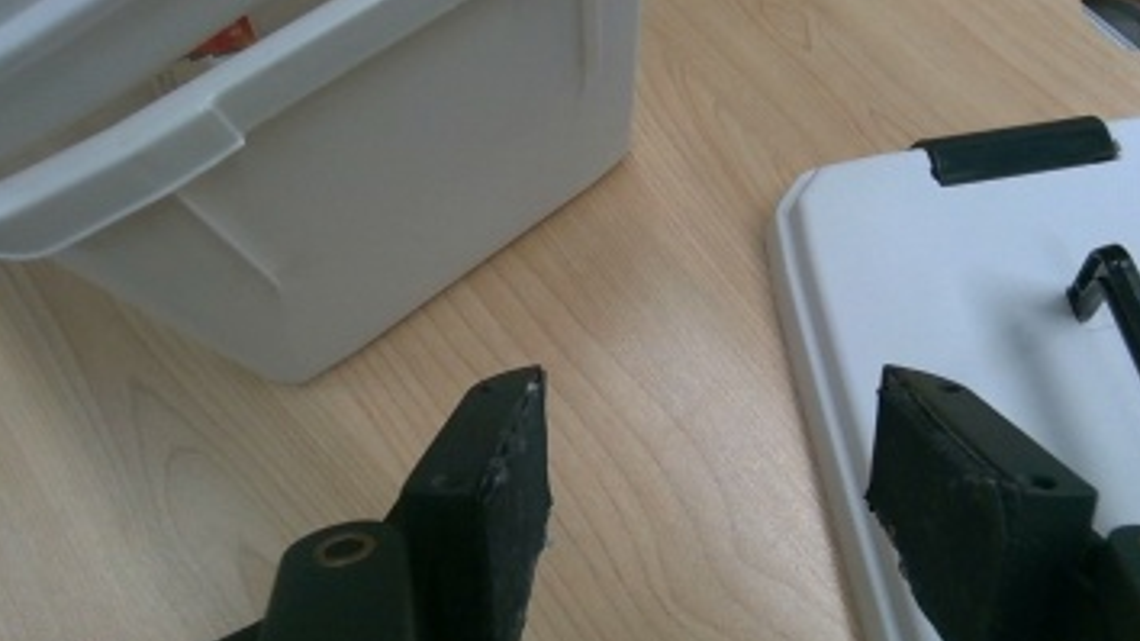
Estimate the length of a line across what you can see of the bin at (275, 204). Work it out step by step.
Real size ≈ 15.1 cm
Edges: (98, 285), (636, 45)
Size in the image = √((636 - 98)² + (285 - 45)²) = 589 px
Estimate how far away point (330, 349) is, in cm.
22.6
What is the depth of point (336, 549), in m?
0.069
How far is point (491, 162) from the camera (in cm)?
20.5
